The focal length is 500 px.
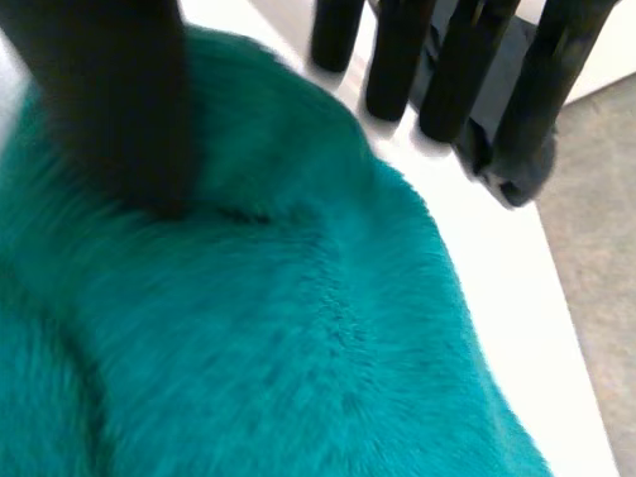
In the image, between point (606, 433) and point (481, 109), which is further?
point (606, 433)

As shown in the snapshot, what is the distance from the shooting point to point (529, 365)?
1.416ft

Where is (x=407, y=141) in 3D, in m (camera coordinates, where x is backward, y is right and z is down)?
(-0.385, 0.070, -0.076)

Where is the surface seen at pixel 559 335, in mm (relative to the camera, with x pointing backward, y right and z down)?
(-574, 281, 113)

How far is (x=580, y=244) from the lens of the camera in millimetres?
702

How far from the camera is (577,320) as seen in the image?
26.02 inches

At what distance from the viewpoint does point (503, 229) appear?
0.526 meters

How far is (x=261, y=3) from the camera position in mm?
298

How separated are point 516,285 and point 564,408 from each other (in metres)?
0.124

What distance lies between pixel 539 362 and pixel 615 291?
266 millimetres

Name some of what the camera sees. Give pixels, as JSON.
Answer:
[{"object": "teal cloth", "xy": [288, 358]}]

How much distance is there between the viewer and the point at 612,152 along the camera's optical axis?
72.9 centimetres

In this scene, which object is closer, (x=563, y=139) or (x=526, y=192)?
(x=526, y=192)

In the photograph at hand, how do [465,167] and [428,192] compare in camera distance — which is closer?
[428,192]

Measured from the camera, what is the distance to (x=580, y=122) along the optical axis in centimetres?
78.5

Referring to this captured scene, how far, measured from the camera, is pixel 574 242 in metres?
0.710

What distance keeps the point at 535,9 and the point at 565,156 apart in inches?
9.56

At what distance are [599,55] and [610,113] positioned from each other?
3.80 inches
